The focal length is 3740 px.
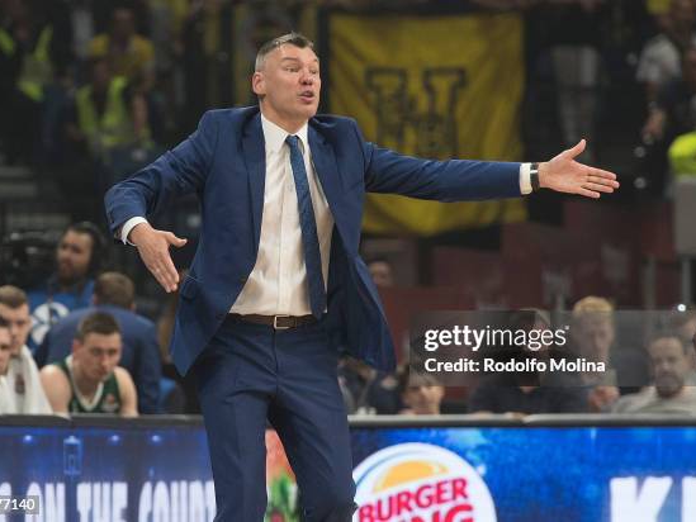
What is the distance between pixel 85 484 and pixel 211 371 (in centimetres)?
360

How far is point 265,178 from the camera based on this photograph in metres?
12.3

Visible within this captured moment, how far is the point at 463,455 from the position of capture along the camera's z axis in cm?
1586

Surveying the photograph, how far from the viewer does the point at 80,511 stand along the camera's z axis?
15.7m

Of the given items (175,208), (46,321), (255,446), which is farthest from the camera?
(175,208)

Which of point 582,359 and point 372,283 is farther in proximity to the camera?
point 582,359

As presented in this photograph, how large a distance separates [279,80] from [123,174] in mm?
17035

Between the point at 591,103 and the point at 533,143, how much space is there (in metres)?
0.93

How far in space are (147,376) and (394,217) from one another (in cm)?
1120

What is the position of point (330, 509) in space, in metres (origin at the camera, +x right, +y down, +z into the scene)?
(-0.06, 0.80, 12.07)

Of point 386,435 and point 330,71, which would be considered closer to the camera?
point 386,435

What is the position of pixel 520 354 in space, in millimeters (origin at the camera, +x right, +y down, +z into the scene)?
(703, 380, 15244)

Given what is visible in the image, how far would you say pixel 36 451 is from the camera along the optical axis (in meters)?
15.7

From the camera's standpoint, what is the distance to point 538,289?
29.3m

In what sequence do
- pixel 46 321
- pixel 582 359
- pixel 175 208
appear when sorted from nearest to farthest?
pixel 582 359 < pixel 46 321 < pixel 175 208

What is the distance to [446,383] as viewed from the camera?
15329mm

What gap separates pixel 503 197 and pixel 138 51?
1946 centimetres

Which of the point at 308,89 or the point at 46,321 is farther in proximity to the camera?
the point at 46,321

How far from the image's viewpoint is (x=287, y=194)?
484 inches

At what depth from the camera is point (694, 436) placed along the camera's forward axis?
15.8 m

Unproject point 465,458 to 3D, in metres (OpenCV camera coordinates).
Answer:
(0.50, 0.84, 15.86)

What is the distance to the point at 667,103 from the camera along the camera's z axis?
29.7 m

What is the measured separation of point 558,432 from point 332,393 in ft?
11.9
